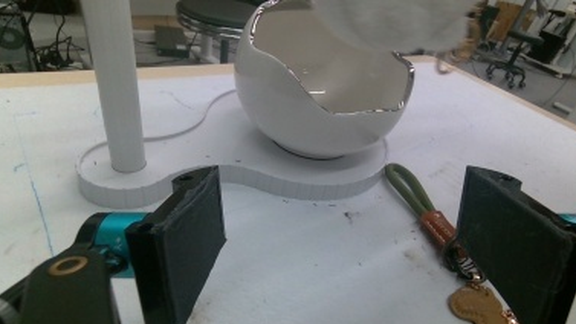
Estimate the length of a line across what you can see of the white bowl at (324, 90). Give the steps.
Real size ≈ 12.3 cm
Edges: (240, 42), (390, 130)
Size in pixels = √((390 - 240)² + (130 - 42)²) = 174 px
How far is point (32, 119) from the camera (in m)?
0.253
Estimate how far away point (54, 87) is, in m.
0.295
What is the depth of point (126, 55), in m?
0.174
